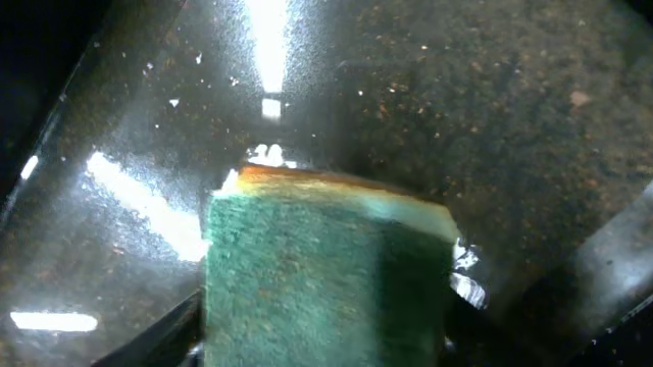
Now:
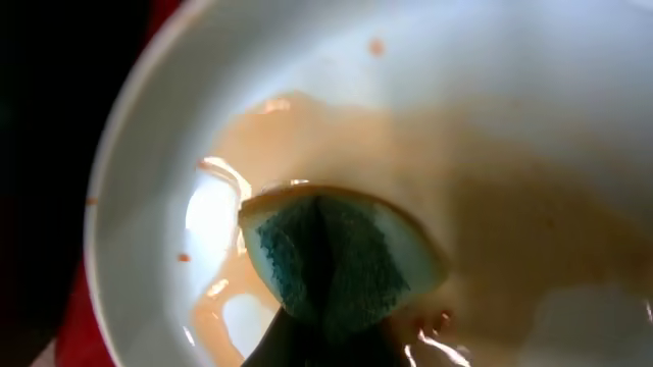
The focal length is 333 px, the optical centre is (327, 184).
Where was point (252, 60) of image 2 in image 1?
out of view
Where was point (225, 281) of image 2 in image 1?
out of view
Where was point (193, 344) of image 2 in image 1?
out of view
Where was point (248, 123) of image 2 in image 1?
out of view
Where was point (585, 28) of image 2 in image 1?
out of view
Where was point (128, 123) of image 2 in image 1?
out of view
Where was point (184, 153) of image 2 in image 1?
out of view
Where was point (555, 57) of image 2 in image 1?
out of view
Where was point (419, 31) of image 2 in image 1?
out of view
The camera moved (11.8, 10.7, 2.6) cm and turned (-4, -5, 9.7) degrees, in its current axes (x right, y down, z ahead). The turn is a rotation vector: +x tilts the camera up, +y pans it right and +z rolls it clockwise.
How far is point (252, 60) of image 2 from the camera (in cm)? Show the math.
Match in image 1: out of view, so can't triangulate
Depth by eye: about 8.1 cm
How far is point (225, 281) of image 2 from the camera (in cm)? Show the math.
Match in image 1: out of view, so can't triangulate
Depth by eye: about 10.0 cm
